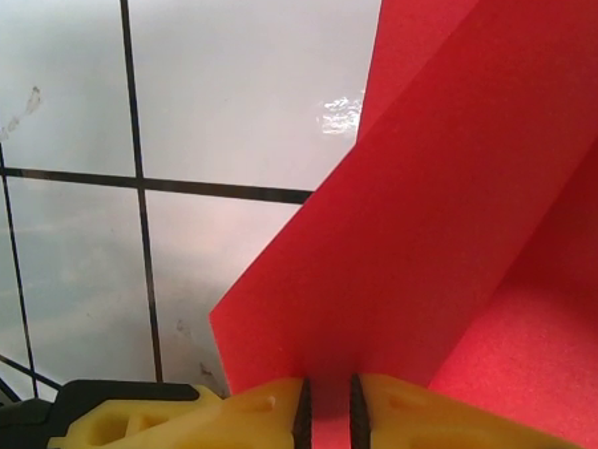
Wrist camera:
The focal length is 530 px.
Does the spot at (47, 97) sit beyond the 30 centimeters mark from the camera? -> No.
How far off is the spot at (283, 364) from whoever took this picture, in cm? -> Approximately 9.8 centimeters.
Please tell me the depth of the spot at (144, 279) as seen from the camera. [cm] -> Approximately 19.2 centimeters.
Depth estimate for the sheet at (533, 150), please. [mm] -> Approximately 91 millimeters.
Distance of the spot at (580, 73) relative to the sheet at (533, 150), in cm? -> Approximately 1.5 centimeters.
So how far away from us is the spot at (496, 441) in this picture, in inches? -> Approximately 2.6 inches.
